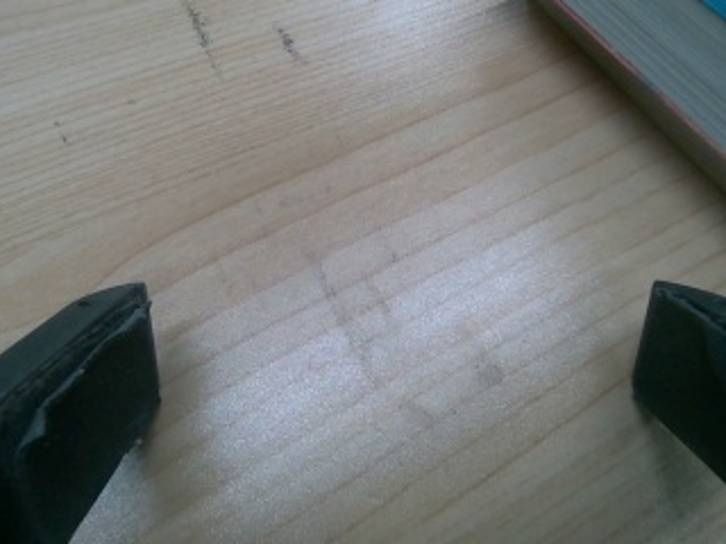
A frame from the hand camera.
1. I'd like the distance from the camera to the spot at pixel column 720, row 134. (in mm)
Maybe 102 mm.
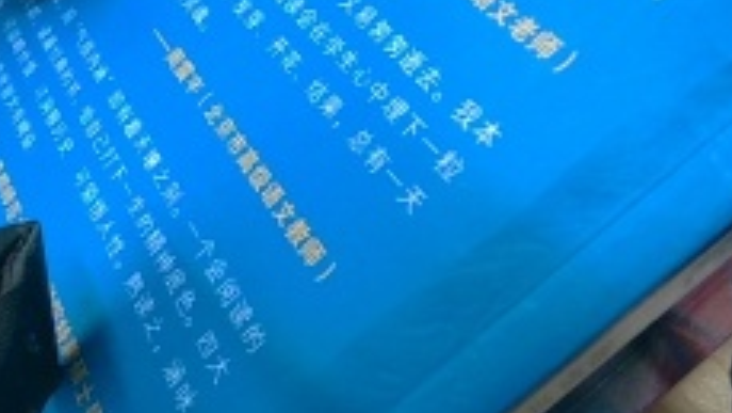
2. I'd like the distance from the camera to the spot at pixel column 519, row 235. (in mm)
Maybe 75 mm.
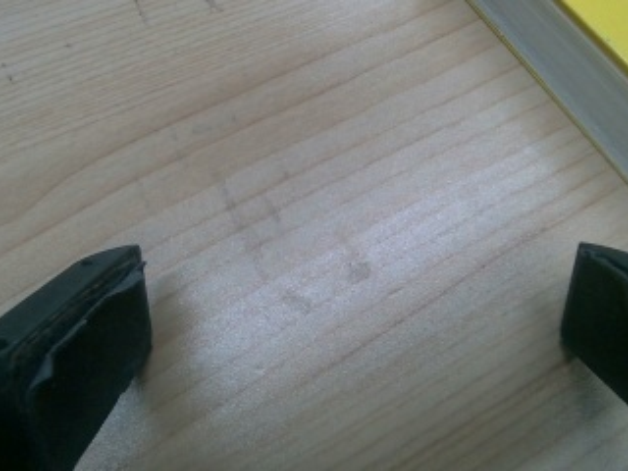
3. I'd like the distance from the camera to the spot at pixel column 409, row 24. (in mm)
Maybe 131 mm.
